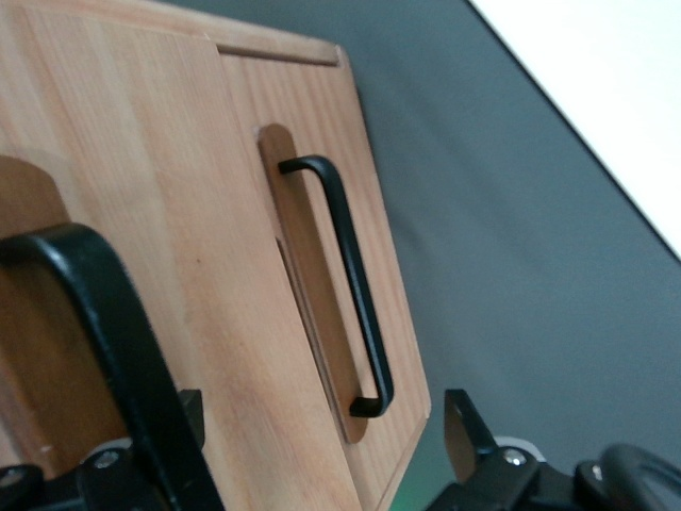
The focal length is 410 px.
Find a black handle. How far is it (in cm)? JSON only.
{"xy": [79, 258], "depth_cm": 9.3}
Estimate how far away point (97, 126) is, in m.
0.146
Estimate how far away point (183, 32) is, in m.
0.187
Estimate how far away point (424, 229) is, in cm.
34.7
